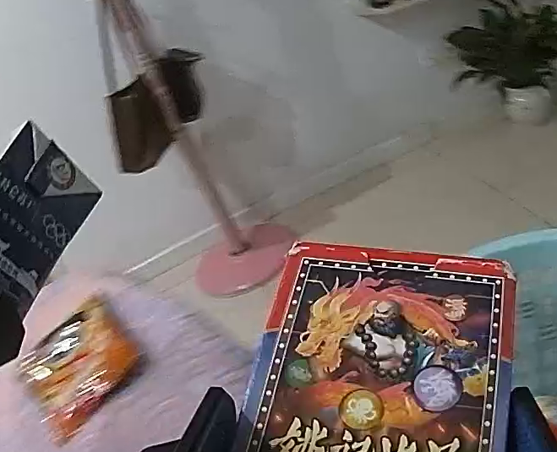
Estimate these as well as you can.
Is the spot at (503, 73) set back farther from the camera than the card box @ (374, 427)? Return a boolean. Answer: true
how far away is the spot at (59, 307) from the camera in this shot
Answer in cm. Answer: 39.6 centimeters from the camera.
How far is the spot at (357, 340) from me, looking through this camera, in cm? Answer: Around 11.3 centimeters.
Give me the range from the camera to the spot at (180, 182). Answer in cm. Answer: Approximately 180.9 centimeters.
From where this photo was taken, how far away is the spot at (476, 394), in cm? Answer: Close to 9.9 centimeters.
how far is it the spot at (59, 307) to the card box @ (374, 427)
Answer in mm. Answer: About 360 millimeters, straight-line.
